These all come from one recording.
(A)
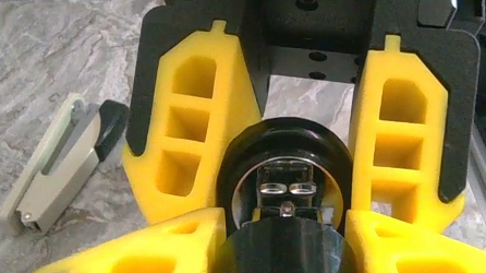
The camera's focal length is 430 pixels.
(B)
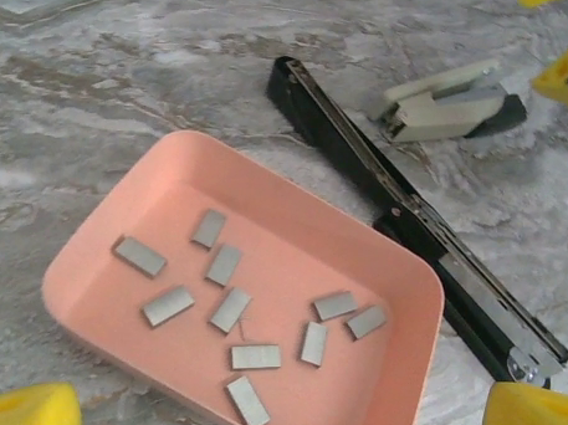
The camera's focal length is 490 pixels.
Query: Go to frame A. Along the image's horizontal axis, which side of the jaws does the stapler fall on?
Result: left
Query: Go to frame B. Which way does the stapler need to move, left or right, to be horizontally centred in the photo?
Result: left
